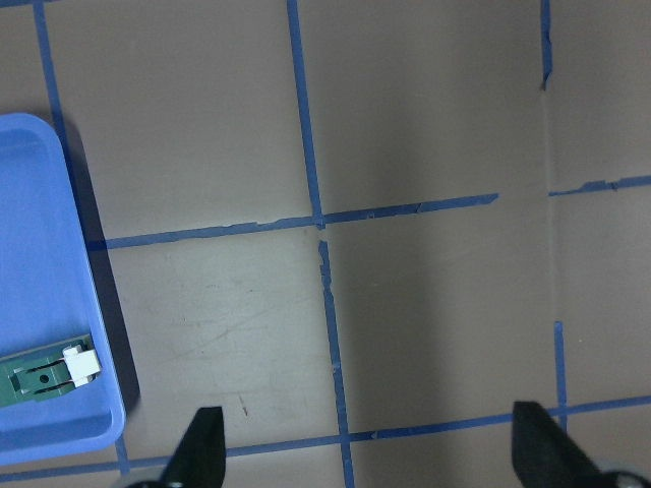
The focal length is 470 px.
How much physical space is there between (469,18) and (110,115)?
0.361 m

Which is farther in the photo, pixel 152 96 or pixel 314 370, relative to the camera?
pixel 314 370

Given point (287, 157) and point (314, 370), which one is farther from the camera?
point (314, 370)

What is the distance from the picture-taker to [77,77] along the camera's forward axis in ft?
1.485

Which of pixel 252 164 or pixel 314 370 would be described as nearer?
pixel 252 164

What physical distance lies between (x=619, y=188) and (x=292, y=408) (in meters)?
0.412

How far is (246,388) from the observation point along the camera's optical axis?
500 millimetres

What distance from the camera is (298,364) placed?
0.499m

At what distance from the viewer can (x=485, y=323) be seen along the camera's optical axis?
50.0 centimetres

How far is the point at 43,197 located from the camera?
0.467m

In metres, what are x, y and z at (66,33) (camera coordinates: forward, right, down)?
(0.447, -0.249, -0.203)

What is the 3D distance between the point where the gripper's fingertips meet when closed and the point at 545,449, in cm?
5.8

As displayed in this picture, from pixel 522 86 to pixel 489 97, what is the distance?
0.034m

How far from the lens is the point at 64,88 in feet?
1.488

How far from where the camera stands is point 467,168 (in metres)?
0.477

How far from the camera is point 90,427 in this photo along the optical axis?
484 mm

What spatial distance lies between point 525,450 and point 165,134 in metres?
0.427

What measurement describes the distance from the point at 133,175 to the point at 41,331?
0.190 m

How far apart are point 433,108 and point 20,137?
1.310ft

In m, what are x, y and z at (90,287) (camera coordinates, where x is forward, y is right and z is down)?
(0.456, -0.230, 0.040)

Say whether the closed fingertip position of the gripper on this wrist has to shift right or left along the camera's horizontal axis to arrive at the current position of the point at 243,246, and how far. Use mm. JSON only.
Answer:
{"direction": "left", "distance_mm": 98}

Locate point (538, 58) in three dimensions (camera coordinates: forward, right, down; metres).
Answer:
(0.465, 0.208, -0.185)

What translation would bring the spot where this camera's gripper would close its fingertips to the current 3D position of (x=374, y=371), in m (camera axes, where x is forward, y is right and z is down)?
(0.343, 0.037, 0.077)

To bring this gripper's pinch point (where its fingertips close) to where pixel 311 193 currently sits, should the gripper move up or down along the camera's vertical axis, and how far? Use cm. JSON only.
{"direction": "up", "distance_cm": 11.0}

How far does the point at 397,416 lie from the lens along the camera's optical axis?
1.675 ft
